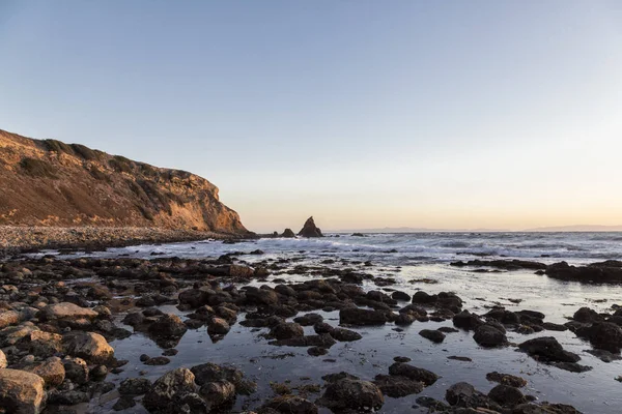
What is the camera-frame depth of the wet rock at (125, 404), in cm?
538.3
